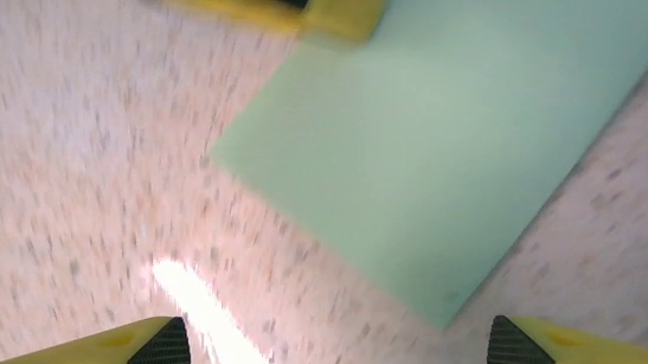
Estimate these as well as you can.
By how much should the gripper move forward to bring its tips level with the thin pale mint-green paper sheet at [416, 146]? about 8.6 centimetres
Say whether the thin pale mint-green paper sheet at [416, 146] is left of the gripper. (yes/no) no
